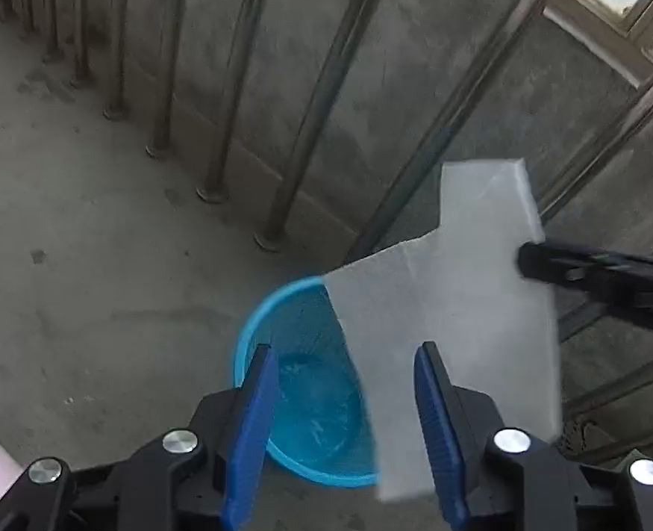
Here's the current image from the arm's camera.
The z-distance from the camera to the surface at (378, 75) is 24.8 inches.
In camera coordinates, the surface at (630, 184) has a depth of 20.1 inches.
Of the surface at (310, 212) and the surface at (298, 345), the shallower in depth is the surface at (298, 345).
